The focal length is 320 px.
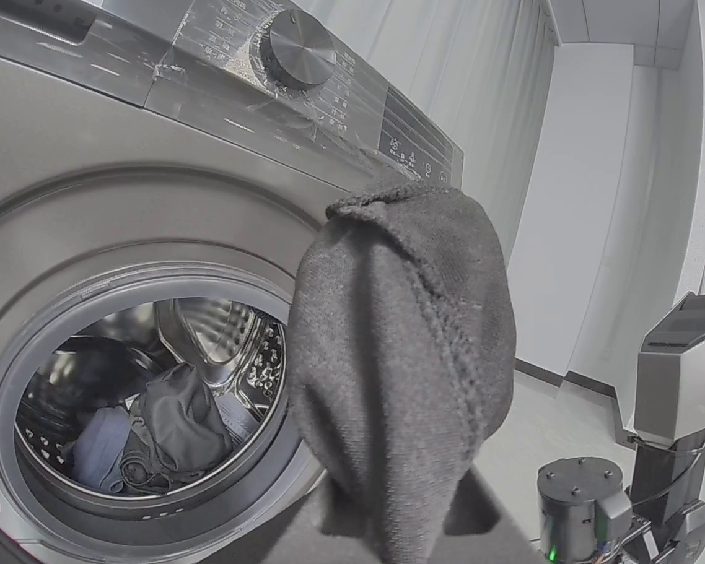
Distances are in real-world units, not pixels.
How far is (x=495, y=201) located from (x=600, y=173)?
102.8 cm

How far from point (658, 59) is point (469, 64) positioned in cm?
226.3

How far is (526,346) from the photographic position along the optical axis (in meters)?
2.177

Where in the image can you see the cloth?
(409,353)

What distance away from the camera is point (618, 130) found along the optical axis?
179.2 cm

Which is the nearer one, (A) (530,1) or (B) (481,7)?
(B) (481,7)

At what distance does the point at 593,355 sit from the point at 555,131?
1.808m

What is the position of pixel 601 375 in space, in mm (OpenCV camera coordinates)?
(1839, 765, 1965)

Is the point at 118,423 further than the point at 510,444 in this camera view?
No

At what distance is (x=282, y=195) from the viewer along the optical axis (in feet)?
0.800

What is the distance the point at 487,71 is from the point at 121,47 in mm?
1751

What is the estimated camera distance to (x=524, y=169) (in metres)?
2.051

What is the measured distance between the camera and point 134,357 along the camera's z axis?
0.475 metres

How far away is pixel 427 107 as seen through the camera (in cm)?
111.7

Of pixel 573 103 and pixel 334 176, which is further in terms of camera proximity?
pixel 573 103

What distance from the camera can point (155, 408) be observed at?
1.266 ft

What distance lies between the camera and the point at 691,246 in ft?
3.695

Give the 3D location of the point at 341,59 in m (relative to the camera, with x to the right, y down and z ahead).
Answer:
(-0.014, -0.188, 0.236)
